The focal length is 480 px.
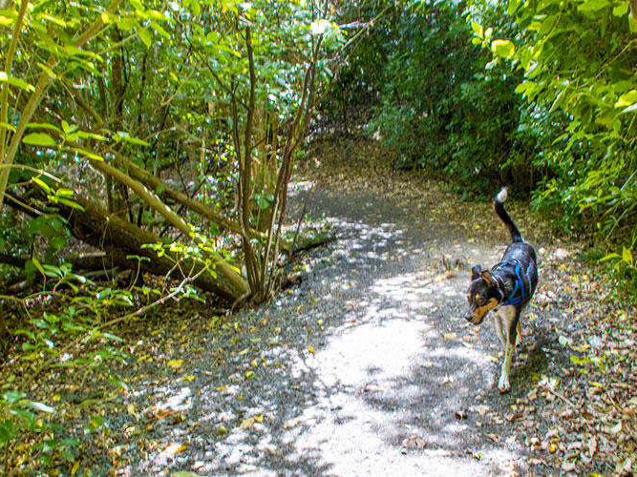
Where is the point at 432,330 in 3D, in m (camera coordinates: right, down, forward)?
(1.10, 0.89, 4.62)

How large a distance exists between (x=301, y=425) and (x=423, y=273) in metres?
3.40

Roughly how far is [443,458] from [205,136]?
16.8 ft

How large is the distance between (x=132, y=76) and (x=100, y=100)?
529 mm

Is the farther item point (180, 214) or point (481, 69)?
point (481, 69)

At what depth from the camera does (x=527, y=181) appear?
972 cm

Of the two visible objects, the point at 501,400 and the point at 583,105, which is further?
the point at 501,400

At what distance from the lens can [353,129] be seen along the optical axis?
16.6 metres

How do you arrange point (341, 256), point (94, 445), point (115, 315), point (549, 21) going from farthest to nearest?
point (341, 256), point (115, 315), point (94, 445), point (549, 21)

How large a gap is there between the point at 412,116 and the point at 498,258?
21.3 feet

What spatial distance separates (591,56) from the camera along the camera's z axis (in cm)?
311

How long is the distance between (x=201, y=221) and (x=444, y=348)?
3.72m

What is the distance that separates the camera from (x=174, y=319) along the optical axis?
576 cm

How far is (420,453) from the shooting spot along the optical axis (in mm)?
2956

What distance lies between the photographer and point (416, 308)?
5170 millimetres

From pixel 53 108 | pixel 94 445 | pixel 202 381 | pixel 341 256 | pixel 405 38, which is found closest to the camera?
pixel 94 445

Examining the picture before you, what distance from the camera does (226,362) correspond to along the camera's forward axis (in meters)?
4.45

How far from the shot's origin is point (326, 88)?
18.3 ft

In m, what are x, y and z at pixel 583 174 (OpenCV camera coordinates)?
(3.03, -0.74, 5.43)

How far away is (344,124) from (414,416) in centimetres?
1441

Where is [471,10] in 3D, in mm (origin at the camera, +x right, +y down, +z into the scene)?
(2483, -3699, 7738)

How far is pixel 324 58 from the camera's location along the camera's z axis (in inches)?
271

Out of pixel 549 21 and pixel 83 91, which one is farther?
pixel 83 91
